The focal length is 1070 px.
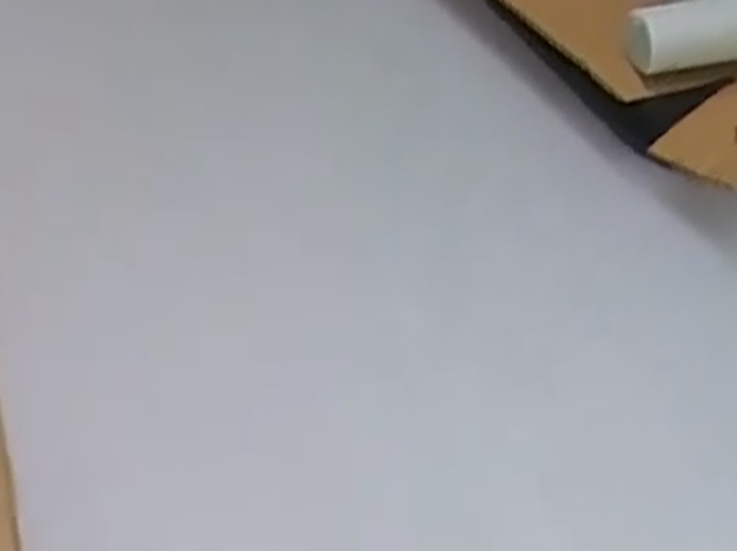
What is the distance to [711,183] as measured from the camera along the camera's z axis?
0.434 metres

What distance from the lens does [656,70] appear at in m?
0.458

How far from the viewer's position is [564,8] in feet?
1.794

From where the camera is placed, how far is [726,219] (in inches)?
17.06

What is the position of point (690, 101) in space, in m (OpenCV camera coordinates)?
(0.140, -0.076, 0.457)

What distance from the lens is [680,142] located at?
1.474 ft

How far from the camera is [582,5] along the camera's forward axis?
54.5 centimetres

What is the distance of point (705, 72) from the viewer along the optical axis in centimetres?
45.7

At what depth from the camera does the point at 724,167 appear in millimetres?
432

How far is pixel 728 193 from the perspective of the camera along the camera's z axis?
43.4 centimetres
